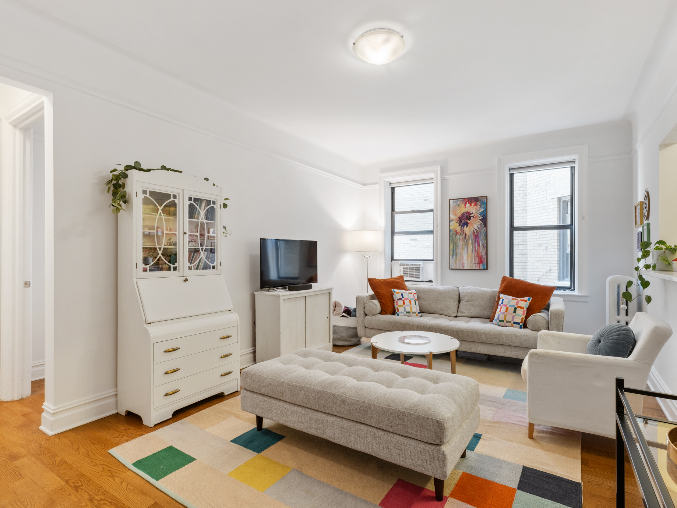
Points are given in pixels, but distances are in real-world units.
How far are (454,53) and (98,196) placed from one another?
2850 mm

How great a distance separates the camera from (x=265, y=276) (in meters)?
3.99

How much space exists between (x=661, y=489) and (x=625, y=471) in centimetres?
38

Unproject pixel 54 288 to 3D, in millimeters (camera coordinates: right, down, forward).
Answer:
(-1904, 230, 2564)

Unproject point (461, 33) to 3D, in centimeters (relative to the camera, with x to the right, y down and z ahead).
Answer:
(85, -153, 253)

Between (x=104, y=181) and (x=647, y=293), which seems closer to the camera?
(x=104, y=181)

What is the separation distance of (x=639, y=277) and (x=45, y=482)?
4320 mm

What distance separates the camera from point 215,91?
11.6 feet

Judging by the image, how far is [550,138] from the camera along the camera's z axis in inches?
180

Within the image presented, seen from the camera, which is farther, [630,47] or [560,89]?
[560,89]

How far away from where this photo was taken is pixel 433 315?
450cm

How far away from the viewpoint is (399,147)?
5.23 metres

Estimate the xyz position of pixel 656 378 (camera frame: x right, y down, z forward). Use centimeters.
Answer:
(260, 102, 292)

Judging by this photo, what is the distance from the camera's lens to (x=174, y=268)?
2.95 metres

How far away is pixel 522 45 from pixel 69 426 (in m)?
4.16

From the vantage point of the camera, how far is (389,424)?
1.83 m

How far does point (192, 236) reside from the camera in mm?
3091

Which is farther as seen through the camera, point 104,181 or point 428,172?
point 428,172

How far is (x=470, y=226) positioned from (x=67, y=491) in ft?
15.6

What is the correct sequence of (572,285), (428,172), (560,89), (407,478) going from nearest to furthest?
1. (407,478)
2. (560,89)
3. (572,285)
4. (428,172)

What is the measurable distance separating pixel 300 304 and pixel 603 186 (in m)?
3.80

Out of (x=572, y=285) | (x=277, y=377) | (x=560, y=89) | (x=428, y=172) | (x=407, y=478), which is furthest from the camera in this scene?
(x=428, y=172)

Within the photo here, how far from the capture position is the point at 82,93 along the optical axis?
2.69 meters
